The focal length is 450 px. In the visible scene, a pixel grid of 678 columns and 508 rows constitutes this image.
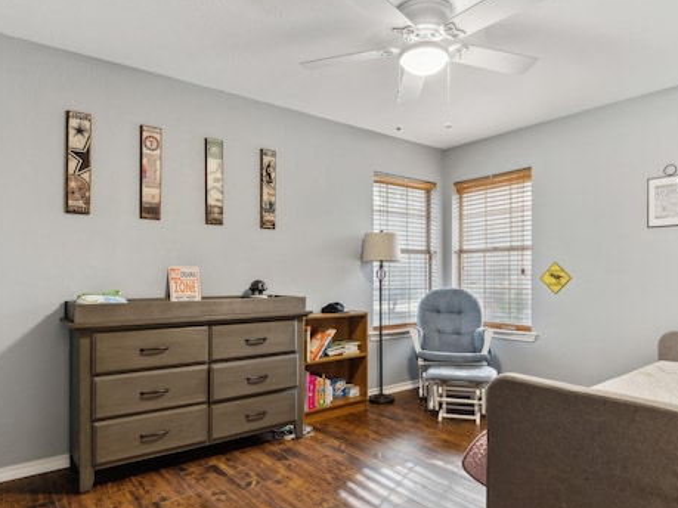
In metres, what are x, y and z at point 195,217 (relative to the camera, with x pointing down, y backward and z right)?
(-0.26, -3.37, -1.05)

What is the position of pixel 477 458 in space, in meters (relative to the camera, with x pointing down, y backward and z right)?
(1.00, -2.16, 0.68)

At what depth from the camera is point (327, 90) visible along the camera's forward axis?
349 cm

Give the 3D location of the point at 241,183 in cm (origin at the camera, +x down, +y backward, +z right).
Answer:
(-55, -361, -76)

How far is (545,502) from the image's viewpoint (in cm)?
169

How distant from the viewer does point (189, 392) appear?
2.80 metres

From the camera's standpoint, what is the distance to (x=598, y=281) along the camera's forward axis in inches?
147

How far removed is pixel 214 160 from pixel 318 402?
82.1 inches

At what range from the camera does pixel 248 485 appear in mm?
2550

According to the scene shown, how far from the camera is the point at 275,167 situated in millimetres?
3794

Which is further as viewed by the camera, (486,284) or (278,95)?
(486,284)

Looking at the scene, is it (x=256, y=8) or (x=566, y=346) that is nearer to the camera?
(x=256, y=8)

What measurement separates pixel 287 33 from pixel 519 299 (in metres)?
3.13

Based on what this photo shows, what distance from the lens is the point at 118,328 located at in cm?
258

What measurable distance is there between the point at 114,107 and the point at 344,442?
278 cm

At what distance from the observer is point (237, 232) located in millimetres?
3566

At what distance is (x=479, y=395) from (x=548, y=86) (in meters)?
2.47

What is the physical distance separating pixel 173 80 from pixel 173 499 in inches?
107

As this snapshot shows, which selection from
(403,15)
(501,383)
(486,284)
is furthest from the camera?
(486,284)

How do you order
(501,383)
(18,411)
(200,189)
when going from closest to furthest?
(501,383), (18,411), (200,189)

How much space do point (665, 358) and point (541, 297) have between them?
1114mm

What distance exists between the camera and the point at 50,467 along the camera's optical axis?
275 centimetres

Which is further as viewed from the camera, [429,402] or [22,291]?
[429,402]
